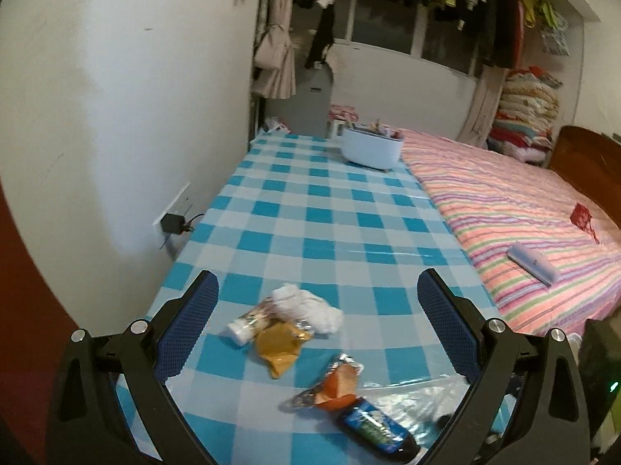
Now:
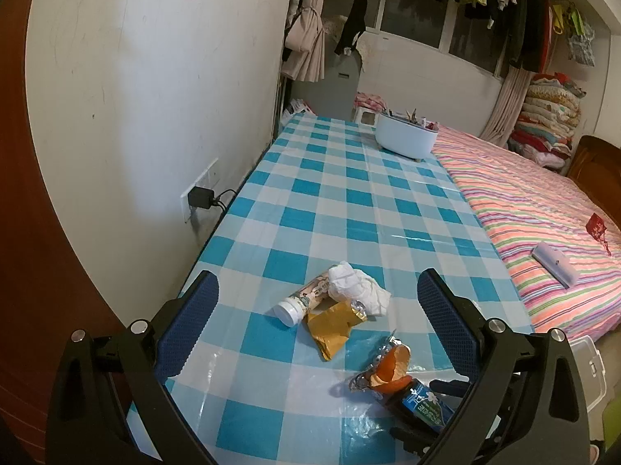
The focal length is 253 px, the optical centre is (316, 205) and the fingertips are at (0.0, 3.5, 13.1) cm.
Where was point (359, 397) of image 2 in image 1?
[307, 413]
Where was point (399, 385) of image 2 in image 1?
[342, 403]
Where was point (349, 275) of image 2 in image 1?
[292, 296]
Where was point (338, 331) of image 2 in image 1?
[285, 350]
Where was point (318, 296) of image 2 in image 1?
[266, 316]
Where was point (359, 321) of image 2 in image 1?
[303, 340]
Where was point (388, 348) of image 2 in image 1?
[337, 365]
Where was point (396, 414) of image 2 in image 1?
[343, 430]
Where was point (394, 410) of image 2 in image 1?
[342, 427]
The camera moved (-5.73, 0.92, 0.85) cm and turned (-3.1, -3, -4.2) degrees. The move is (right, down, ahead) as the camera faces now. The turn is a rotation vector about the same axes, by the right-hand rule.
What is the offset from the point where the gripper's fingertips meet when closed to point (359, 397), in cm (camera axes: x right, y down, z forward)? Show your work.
Match in image 1: (307, 413)
Lens distortion: too large to triangulate
Estimated depth: about 20.2 cm
Right of the camera: about 4.4 cm
Down from the camera: about 19.7 cm
From the fingertips = (right, down, depth) - fingertips = (4.4, 19.7, 20.2) - (0.0, 3.5, 13.1) = (4.4, 16.2, 7.1) cm
If I closed now, would that point be between the fingertips? no
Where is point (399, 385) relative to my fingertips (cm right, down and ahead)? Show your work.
Match in image 1: (342, 403)
Lens distortion: too large to triangulate
Estimated depth: about 18.4 cm
Right of the camera: about 7.8 cm
Down from the camera: about 17.0 cm
From the fingertips = (right, down, depth) - fingertips = (7.8, 17.0, 18.4) - (0.0, 3.5, 13.1) = (7.8, 13.5, 5.3) cm
If I closed now, would that point be between the fingertips? no
